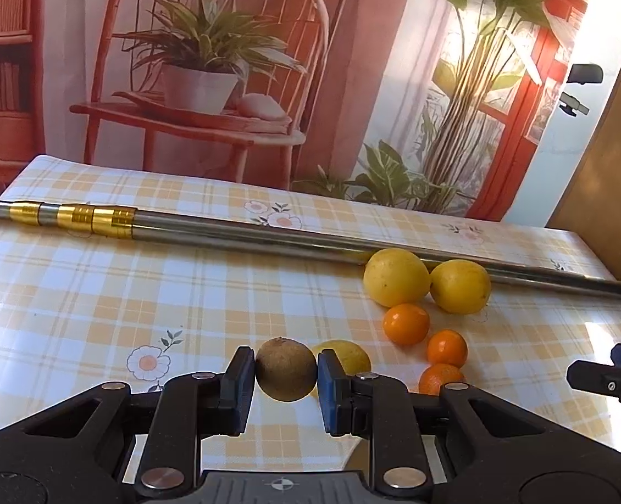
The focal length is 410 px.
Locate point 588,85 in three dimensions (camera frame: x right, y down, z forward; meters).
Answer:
(0.742, -0.439, 0.839)

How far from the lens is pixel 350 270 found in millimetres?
406

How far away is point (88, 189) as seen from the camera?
412 millimetres

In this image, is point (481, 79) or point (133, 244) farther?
point (481, 79)

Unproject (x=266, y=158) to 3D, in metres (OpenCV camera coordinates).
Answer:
(-0.085, -0.182, 0.788)

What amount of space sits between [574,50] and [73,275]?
934 millimetres

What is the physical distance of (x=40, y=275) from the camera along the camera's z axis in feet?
0.967

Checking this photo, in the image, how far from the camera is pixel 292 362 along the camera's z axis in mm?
137

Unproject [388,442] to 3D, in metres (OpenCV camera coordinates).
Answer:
(0.015, 0.036, 0.072)

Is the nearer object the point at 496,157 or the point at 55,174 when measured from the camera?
the point at 55,174

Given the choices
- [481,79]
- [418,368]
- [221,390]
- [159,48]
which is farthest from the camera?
[481,79]

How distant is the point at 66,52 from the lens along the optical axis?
1.976 feet

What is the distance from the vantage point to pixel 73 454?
5.8 cm

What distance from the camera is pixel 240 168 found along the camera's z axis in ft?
2.597

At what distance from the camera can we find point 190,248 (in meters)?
0.373

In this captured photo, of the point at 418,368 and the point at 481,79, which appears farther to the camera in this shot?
the point at 481,79

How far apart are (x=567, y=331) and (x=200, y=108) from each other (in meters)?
0.691

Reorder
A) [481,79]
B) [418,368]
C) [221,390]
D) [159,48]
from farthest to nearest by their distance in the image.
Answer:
[481,79] → [159,48] → [418,368] → [221,390]

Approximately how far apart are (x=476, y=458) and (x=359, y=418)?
42mm

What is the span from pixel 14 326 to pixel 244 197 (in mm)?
293

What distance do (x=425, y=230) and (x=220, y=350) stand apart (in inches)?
12.88

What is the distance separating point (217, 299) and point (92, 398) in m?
0.257

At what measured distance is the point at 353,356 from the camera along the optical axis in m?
0.267
